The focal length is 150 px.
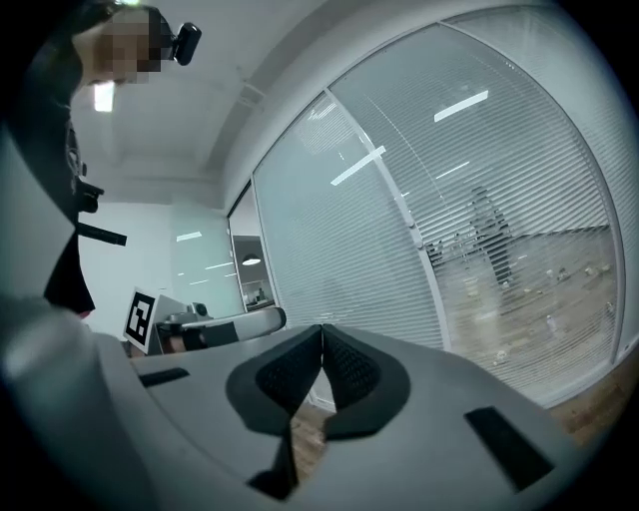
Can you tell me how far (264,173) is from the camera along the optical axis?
150.4cm

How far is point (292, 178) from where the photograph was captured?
4.002 ft

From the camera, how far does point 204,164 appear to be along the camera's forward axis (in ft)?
7.113

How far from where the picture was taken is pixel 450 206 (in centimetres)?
56.2

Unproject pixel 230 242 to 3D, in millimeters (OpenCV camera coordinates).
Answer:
(-1472, -186, 2247)

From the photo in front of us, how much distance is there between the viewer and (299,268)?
1199 millimetres

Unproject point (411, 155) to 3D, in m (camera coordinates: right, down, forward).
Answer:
(0.489, -0.526, 0.649)

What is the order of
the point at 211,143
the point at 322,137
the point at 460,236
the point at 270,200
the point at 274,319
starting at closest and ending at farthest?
the point at 274,319
the point at 460,236
the point at 322,137
the point at 270,200
the point at 211,143

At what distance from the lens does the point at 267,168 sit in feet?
4.808

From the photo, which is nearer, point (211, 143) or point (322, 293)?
point (322, 293)

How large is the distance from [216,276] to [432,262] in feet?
8.139

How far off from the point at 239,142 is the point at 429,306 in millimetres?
3086

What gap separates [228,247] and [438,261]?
2.593 m

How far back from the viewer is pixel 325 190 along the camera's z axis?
1.005 m

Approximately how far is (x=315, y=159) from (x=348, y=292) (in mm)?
1013

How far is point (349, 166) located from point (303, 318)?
3.942 ft

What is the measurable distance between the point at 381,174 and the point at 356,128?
1.328 ft

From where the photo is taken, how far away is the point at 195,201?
2.019 m

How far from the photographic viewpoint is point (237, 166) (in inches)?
75.81

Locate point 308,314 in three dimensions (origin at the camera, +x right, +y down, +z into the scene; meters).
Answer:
(-0.099, 0.496, 1.161)

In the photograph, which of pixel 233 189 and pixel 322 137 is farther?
pixel 233 189

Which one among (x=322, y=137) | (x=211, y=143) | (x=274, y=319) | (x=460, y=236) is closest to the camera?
(x=274, y=319)

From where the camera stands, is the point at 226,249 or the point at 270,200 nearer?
the point at 270,200
